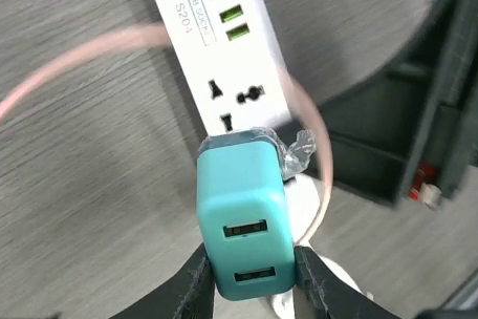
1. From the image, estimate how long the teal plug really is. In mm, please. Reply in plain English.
That's around 55 millimetres.
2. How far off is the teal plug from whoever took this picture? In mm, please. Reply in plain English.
116 millimetres.
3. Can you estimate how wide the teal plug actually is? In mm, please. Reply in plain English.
It measures about 26 millimetres.
